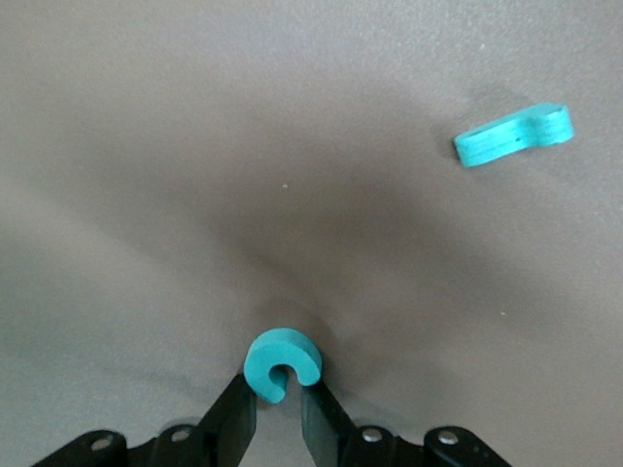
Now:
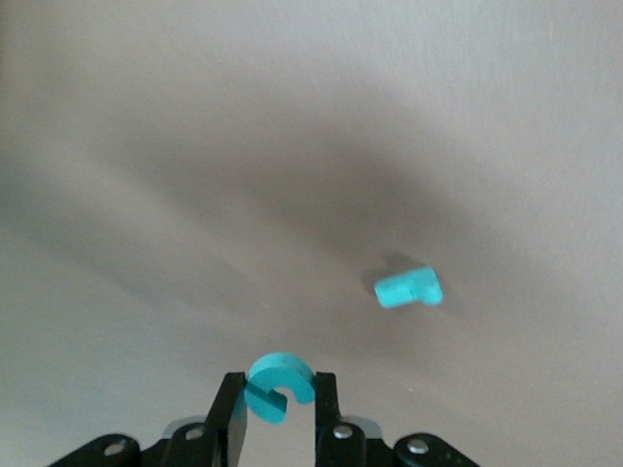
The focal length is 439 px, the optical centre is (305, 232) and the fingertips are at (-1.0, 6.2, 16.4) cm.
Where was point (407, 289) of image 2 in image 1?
[511, 133]
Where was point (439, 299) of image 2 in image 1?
[569, 136]
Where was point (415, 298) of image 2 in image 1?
[525, 144]
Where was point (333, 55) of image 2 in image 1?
out of view
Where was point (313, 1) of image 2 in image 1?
out of view
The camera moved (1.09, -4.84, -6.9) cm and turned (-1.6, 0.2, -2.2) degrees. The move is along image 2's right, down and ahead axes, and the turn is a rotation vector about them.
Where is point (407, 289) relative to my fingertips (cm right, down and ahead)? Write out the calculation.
Match in image 1: (511, 133)
Lens distortion: small
Without the rotation = (511, 133) rotated by (1.6, -0.2, 2.2) degrees = (514, 128)
Parallax in y = 128 − 289 = -161 px
Pixels from centre = 128 − 232 = -104 px
Depth = (focal length × move down − pixels from centre × move ahead) ÷ parallax = (439 × (-4.84) − (-104) × (-6.9)) ÷ (-161) = (-2124.76 − 717.6) ÷ (-161) = -2842.36 ÷ (-161) = 17.7 cm
Right of the camera = (x − centre x) × depth ÷ focal length = (407 − 305) × 17.7 ÷ 439 = 4.1 cm
Down from the camera = (y − centre y) × depth ÷ focal length = (289 − 232) × 17.7 ÷ 439 = 2.3 cm
From the fingertips = (right, down, depth) − fingertips = (4.1, 2.3, 17.7) − (-1.0, 6.2, 16.4) = (5.1, -3.9, 1.3) cm
Is that point where the fingertips would close? no
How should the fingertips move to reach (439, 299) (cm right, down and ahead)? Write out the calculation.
Match in image 1: (569, 136)
Lens distortion: small
Without the rotation = (569, 136) rotated by (1.6, -0.2, 2.2) degrees = (572, 134)
Parallax in y = 134 − 299 = -165 px
Pixels from centre = 134 − 232 = -98 px
Depth = (focal length × move down − pixels from centre × move ahead) ÷ parallax = (439 × (-4.84) − (-98) × (-6.9)) ÷ (-165) = (-2124.76 − 676.2) ÷ (-165) = -2800.96 ÷ (-165) = 17.0 cm
Right of the camera = (x − centre x) × depth ÷ focal length = (439 − 305) × 17.0 ÷ 439 = 5.2 cm
Down from the camera = (y − centre y) × depth ÷ focal length = (299 − 232) × 17.0 ÷ 439 = 2.6 cm
From the fingertips = (right, down, depth) − fingertips = (5.2, 2.6, 17.0) − (-1.0, 6.2, 16.4) = (6.2, -3.6, 0.6) cm
Is that point where the fingertips would close? no
